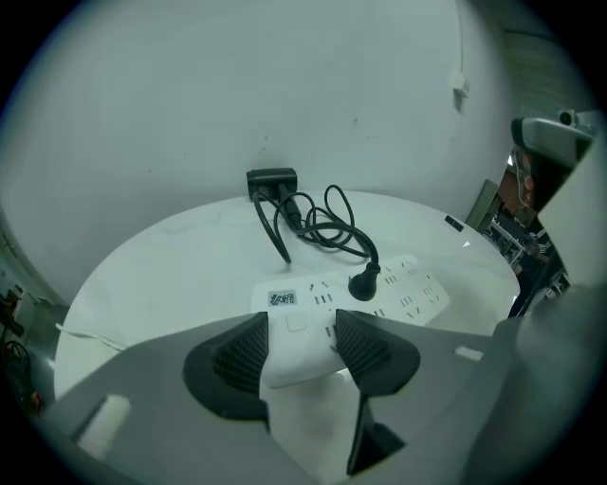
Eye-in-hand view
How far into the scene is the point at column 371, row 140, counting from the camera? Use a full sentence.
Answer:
The camera sees the point at column 371, row 140 at a depth of 36.4 cm.
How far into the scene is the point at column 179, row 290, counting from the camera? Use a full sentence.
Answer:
The camera sees the point at column 179, row 290 at a depth of 14.2 cm.
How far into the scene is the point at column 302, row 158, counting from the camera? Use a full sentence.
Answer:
The camera sees the point at column 302, row 158 at a depth of 36.0 cm.
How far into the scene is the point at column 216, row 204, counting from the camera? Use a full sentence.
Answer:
The camera sees the point at column 216, row 204 at a depth of 31.6 cm.
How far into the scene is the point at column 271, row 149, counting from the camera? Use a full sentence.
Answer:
The camera sees the point at column 271, row 149 at a depth of 32.7 cm.
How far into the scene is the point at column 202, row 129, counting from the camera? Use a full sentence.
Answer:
The camera sees the point at column 202, row 129 at a depth of 24.8 cm.
